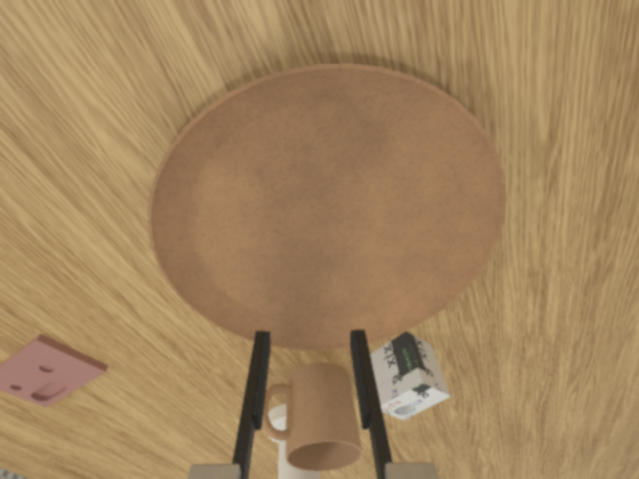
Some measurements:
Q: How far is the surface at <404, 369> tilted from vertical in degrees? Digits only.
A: 0
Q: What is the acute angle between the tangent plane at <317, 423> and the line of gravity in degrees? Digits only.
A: 0
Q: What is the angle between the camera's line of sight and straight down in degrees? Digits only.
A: 39
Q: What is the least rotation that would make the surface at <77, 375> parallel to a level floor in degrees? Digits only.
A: 0
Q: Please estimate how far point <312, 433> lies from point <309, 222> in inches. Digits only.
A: 8.7
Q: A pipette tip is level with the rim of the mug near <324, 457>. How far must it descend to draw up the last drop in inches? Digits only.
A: 3.3
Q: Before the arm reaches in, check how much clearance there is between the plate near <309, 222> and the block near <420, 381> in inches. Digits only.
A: 1.2
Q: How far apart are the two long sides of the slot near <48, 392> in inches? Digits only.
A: 0.8
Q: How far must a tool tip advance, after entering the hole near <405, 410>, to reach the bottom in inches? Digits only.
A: 0.3
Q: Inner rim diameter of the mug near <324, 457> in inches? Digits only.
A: 3.0
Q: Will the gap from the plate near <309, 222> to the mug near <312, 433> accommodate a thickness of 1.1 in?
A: Yes.
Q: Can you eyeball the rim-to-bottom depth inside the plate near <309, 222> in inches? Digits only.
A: 0.6
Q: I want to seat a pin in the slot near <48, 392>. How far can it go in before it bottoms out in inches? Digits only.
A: 0.3
